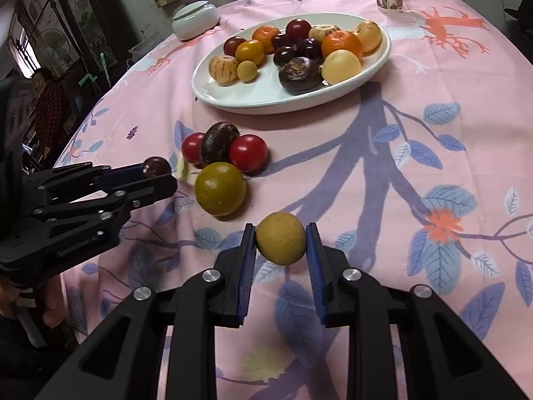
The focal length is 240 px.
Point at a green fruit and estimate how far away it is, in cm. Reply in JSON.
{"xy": [220, 187], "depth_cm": 15.8}
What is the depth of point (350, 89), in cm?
19.9
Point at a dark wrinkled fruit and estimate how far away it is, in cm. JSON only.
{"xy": [218, 139], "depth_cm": 18.8}
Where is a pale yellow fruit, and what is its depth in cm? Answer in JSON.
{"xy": [342, 64], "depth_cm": 19.9}
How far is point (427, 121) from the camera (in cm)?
17.4
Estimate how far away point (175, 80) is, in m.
0.36
